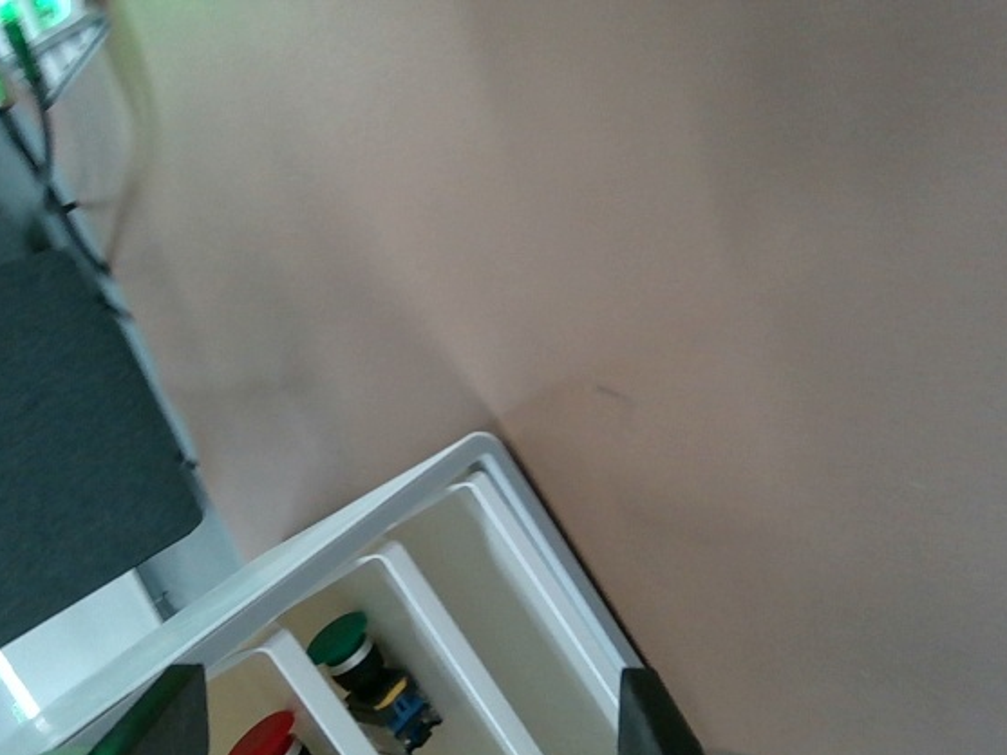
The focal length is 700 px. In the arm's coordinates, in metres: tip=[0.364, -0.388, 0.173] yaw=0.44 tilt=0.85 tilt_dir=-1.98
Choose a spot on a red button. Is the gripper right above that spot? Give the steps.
Red button: pixel (264, 745)
Going straight down, the gripper lands at: (727, 395)
Offset right in the picture ≈ -0.112 m
Offset up in the picture ≈ -0.145 m
Picture right, in the arm's axes = (cos(yaw), sin(yaw)) = (cos(0.44), sin(0.44)) = (0.905, 0.426)
Picture up, in the arm's axes = (-sin(yaw), cos(yaw)) = (-0.426, 0.905)
Move = offset right × picture right + offset up × picture up = -0.112 × (0.905, 0.426) + (-0.145) × (-0.426, 0.905) = (-0.040, -0.179) m
Goal = tip + move = (0.364, -0.388) + (-0.040, -0.179) = (0.324, -0.567) m
Distance to move = √((-0.040)² + (-0.179)²) = 0.183 m
Lined up (within 0.02 m)? 0.183 ≥ 0.02, so no
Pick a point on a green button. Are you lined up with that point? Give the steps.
Green button: pixel (340, 636)
Going straight down, the gripper lands at: (727, 395)
Offset right in the picture ≈ -0.136 m
Offset up in the picture ≈ -0.150 m
Picture right, in the arm's axes = (cos(yaw), sin(yaw)) = (cos(0.44), sin(0.44)) = (0.905, 0.426)
Picture up, in the arm's axes = (-sin(yaw), cos(yaw)) = (-0.426, 0.905)
Move = offset right × picture right + offset up × picture up = -0.136 × (0.905, 0.426) + (-0.150) × (-0.426, 0.905) = (-0.059, -0.194) m
Goal = tip + move = (0.364, -0.388) + (-0.059, -0.194) = (0.305, -0.582) m
Distance to move = √((-0.059)² + (-0.194)²) = 0.203 m
Lined up (within 0.02 m)? 0.203 ≥ 0.02, so no
